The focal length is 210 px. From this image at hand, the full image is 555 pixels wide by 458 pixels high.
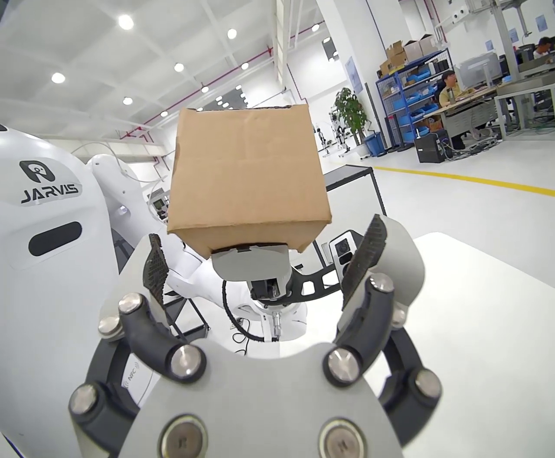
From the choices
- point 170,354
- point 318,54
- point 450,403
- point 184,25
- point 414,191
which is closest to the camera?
point 170,354

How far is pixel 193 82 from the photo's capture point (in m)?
5.60

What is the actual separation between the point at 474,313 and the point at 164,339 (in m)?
0.58

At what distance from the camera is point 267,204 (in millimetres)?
102

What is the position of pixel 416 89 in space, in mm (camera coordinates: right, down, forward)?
(2894, -2577, 3830)

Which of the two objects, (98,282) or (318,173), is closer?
(318,173)

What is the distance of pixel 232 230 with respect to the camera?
10.5cm

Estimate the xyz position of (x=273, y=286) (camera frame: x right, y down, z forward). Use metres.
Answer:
(0.004, 0.062, 0.197)

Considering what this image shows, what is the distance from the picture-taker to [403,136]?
4.33 meters

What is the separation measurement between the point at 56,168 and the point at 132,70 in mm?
5590

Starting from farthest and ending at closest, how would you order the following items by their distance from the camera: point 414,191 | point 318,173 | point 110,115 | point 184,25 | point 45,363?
point 110,115, point 184,25, point 414,191, point 45,363, point 318,173

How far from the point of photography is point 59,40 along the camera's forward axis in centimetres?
277.9

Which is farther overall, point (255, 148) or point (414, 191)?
point (414, 191)

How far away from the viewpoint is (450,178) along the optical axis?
95.53 inches

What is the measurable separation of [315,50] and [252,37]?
1.93 metres

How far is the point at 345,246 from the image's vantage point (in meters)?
0.23

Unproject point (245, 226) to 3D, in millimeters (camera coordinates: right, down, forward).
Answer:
(-12, 3, 102)

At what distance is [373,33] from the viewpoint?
3763 mm

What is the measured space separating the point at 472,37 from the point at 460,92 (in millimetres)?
1882

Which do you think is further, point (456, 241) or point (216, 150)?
point (456, 241)

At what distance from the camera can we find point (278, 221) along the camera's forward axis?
99 millimetres

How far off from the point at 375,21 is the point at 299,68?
2.80 metres

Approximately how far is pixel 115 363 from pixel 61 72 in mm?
5373
